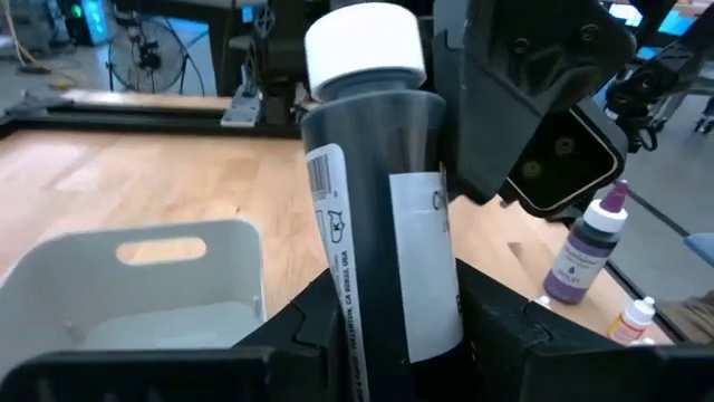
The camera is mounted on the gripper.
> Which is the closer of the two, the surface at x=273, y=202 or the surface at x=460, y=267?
surface at x=460, y=267
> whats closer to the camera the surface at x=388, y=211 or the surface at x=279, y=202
surface at x=388, y=211
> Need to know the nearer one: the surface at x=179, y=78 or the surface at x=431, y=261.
surface at x=431, y=261
